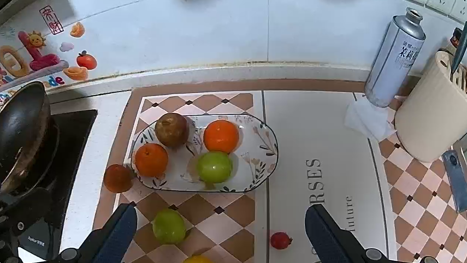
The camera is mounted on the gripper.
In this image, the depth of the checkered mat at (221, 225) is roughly 371 mm.
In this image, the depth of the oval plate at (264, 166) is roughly 402 mm.
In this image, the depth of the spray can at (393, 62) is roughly 343 mm.
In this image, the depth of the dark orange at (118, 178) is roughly 394 mm.
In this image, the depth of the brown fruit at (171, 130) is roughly 406 mm.
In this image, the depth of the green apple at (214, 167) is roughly 365 mm.
